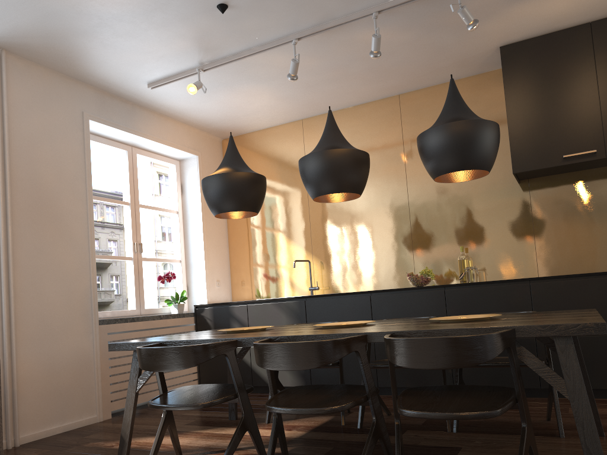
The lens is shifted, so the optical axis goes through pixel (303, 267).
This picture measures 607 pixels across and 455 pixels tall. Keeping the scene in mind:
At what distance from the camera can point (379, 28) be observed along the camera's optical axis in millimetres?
3838

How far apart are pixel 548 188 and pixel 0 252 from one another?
4306 millimetres

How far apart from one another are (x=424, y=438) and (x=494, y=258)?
2.23m

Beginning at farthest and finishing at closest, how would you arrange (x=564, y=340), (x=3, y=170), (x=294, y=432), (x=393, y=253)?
(x=393, y=253), (x=3, y=170), (x=294, y=432), (x=564, y=340)

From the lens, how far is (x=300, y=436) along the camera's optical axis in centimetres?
325

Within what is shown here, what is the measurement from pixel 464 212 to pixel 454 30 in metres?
1.58

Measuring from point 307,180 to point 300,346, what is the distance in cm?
114

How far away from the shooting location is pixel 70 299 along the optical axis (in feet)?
13.4

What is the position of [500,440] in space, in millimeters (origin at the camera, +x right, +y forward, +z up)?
(1075, 2860, -948)

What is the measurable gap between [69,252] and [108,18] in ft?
5.75

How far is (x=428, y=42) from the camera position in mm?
4119

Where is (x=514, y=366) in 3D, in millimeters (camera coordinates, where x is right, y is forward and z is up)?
(798, 1978, -376)

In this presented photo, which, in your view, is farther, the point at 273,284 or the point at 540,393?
the point at 273,284

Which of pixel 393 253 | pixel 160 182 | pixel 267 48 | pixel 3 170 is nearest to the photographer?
pixel 3 170

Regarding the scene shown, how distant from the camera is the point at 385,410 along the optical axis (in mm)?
3620

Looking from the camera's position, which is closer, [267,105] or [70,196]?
[70,196]

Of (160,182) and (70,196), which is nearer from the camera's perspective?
(70,196)

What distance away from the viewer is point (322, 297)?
15.4 ft

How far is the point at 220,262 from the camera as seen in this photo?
19.2 ft

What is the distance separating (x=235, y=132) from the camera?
19.3 ft

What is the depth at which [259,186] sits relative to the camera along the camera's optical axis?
322 centimetres

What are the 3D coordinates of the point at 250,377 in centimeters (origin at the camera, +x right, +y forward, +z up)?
(-51, 501, -106)

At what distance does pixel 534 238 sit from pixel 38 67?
14.0 ft
